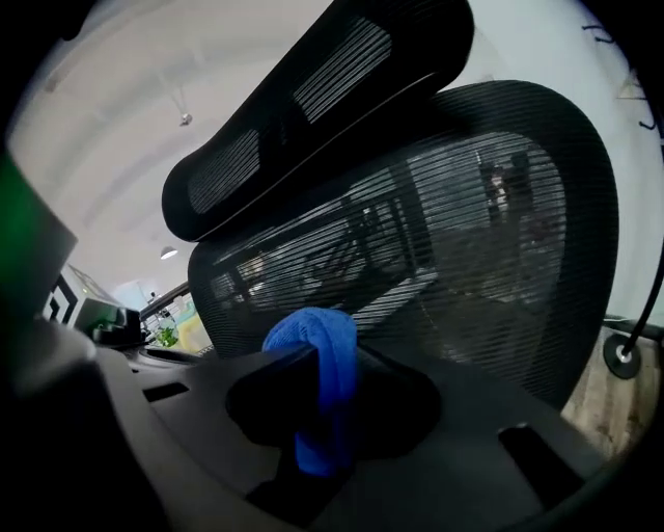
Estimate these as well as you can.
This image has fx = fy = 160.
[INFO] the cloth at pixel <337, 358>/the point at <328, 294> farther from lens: the point at <328, 294>
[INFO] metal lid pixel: not visible
